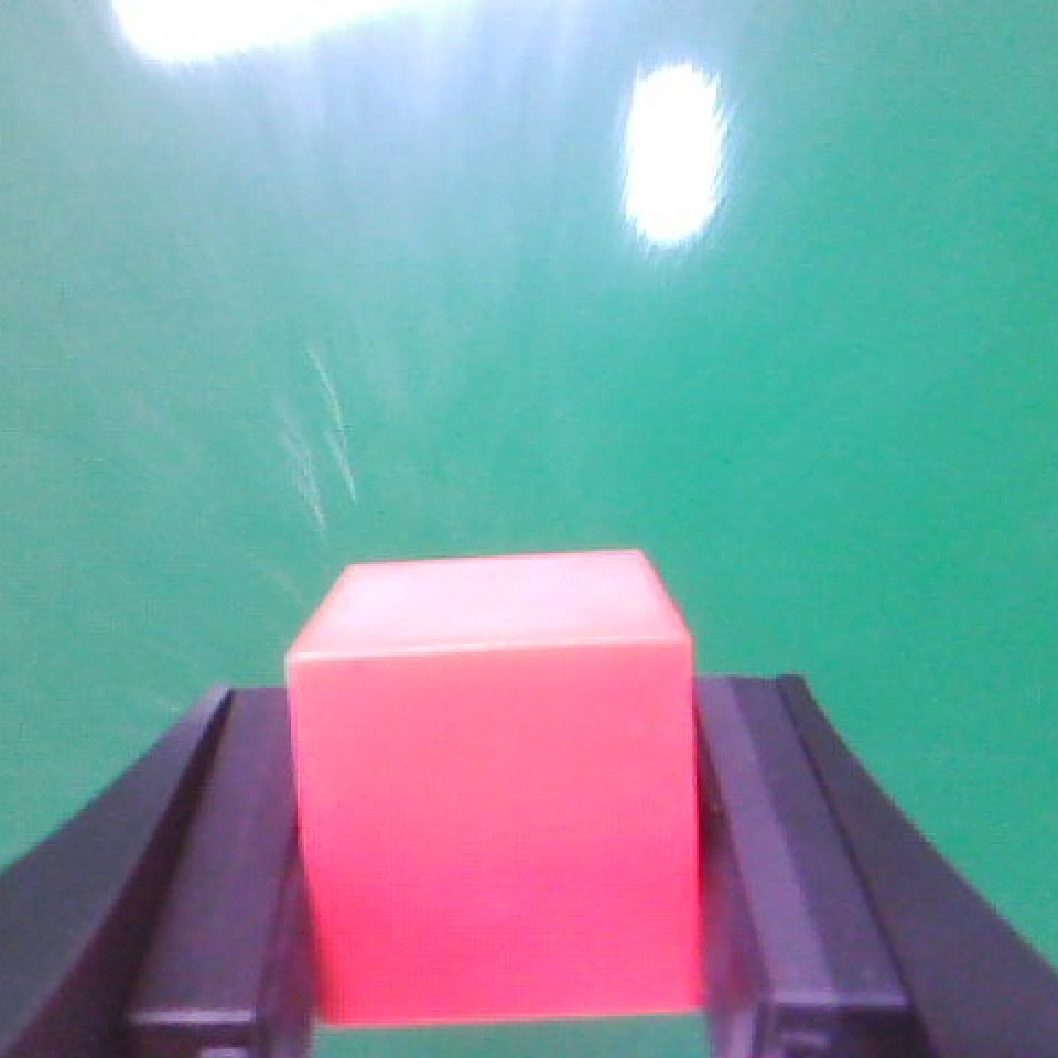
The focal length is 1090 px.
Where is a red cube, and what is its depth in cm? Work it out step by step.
Location: (494, 706)
Opposite edges: (299, 796), (695, 779)
Apparent size = √((695 - 299)² + (796 - 779)²) = 396 px
True size ≈ 3.5 cm
Distance = focal length × true size / apparent size = 1090 × 3.5 / 396 = 9.6 cm
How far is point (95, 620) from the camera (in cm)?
29.8
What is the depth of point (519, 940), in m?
0.10
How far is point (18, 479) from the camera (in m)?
0.30
